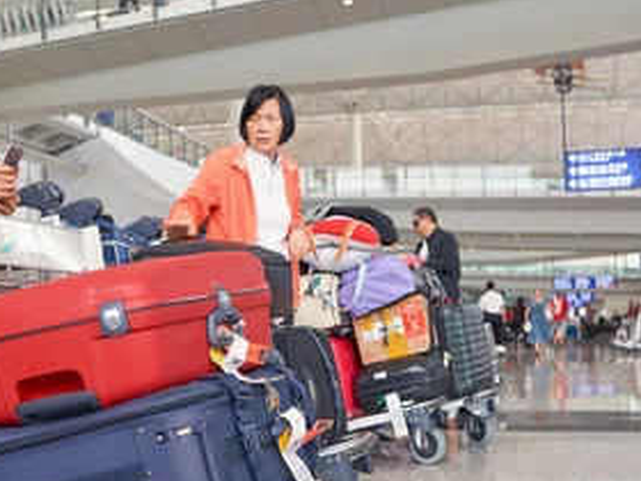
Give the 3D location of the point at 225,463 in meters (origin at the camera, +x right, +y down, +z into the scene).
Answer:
(-0.21, 0.49, 2.01)

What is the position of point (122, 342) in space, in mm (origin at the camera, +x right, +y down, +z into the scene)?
(-433, 222, 2013)

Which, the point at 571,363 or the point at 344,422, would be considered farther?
the point at 571,363

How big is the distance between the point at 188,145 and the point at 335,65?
12124 millimetres

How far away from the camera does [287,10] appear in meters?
15.3

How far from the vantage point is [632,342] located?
30538 mm

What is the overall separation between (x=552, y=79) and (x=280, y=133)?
3702 cm

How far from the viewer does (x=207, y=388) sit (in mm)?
2035

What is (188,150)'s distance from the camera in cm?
2739

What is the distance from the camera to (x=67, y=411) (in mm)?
2040

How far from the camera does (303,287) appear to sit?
4.20 m

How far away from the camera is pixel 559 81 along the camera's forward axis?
34732 millimetres

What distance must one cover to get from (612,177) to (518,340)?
10.9 meters

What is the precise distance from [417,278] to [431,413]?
29.6 inches

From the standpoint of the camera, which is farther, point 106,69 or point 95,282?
point 106,69

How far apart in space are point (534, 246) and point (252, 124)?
122ft

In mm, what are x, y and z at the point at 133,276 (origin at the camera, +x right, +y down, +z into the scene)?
(-404, 77, 2008)

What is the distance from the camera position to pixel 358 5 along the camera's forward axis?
15192 millimetres

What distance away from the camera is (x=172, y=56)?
54.4ft

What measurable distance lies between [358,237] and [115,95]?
1346cm

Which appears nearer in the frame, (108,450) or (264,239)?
(108,450)

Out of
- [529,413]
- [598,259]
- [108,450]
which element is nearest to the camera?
[108,450]

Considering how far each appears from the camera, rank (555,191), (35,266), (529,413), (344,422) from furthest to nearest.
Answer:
(555,191)
(529,413)
(344,422)
(35,266)
